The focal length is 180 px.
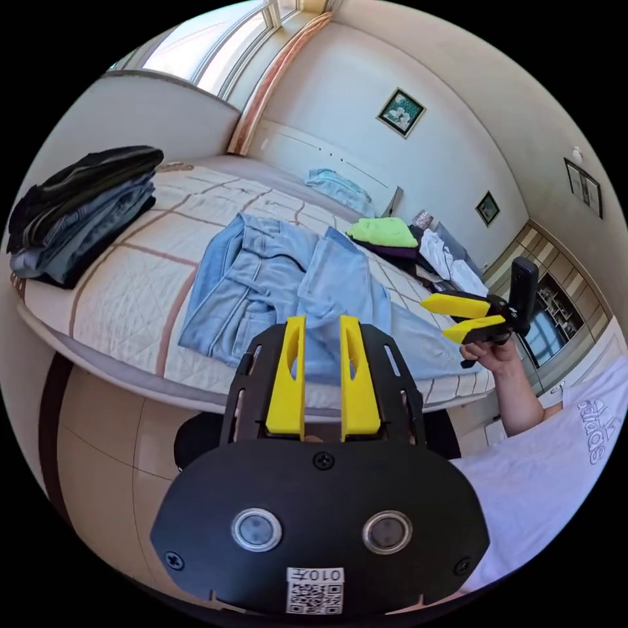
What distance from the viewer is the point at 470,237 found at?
8.708 feet

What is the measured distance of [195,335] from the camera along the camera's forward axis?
21.4cm

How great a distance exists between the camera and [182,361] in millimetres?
224

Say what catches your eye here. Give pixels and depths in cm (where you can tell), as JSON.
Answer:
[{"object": "bed", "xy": [118, 294]}, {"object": "green garment", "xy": [383, 230], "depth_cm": 89.9}]

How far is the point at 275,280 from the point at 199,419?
308 millimetres

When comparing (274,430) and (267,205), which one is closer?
(274,430)

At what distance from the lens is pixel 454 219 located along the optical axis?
2.418 meters

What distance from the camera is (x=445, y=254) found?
3.056 ft

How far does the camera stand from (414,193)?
7.088 ft

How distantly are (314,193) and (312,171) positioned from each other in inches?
32.14

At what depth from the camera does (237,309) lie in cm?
26.6

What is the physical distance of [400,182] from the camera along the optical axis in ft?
6.745

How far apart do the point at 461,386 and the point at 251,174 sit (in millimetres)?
1767

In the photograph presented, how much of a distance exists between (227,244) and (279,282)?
13.8 centimetres

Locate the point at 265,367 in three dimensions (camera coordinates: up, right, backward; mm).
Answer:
(-23, -24, -84)

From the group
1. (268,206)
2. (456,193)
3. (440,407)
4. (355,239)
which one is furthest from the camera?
(456,193)

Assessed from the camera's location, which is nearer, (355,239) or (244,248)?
(244,248)

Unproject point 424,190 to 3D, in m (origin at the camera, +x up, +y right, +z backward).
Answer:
(2.017, 1.699, -2.103)
